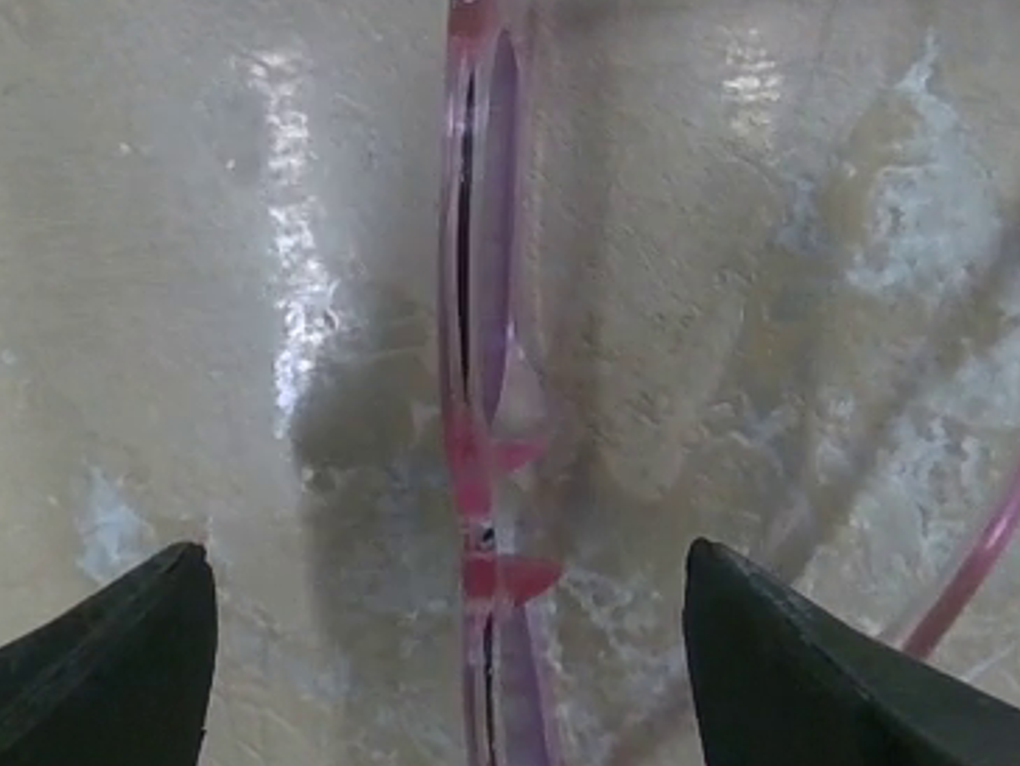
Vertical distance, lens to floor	16 cm.
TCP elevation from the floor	3 cm.
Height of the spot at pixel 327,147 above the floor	0 cm.
